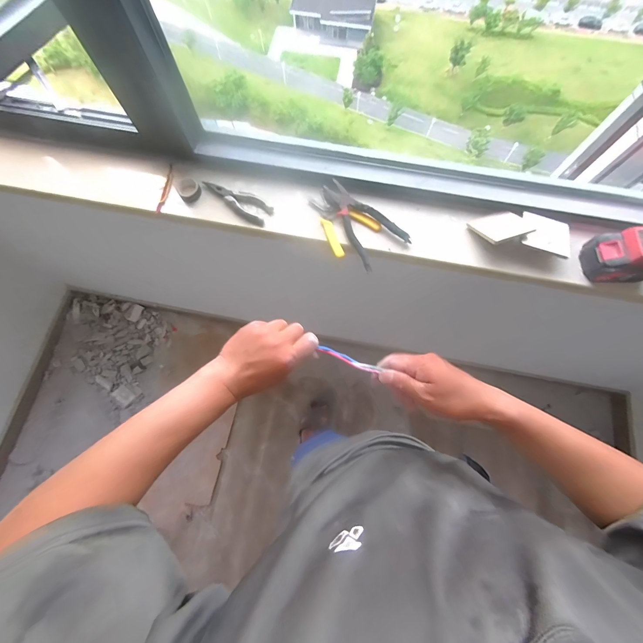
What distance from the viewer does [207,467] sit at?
130.4cm

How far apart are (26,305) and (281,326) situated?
1490 millimetres

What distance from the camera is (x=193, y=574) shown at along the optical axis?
46.85 inches

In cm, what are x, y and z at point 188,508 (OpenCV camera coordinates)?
(-55.6, 78.2, 126.4)

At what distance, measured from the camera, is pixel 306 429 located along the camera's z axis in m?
1.355

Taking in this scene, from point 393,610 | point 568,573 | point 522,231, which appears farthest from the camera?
point 522,231

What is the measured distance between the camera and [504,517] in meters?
0.294

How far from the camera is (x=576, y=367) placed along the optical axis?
137.1 centimetres

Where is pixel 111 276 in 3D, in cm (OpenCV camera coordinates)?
(-101.7, -21.6, 146.5)

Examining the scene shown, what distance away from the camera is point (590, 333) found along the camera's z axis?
124.4cm

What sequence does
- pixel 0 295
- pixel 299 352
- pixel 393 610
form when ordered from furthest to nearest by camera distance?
pixel 0 295 → pixel 299 352 → pixel 393 610

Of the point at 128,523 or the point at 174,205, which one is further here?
the point at 174,205

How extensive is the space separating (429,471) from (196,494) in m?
1.253

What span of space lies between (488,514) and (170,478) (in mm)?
1339

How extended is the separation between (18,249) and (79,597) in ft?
4.899

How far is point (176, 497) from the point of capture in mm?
1263

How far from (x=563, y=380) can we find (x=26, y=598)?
182.8cm

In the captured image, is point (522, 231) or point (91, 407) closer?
point (522, 231)

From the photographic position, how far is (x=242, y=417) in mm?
1369

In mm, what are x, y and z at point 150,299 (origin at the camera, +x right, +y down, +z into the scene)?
(-889, -114, 1570)

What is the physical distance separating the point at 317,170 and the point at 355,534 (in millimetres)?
604

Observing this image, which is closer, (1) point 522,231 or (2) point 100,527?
(2) point 100,527

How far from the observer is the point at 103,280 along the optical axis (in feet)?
4.795
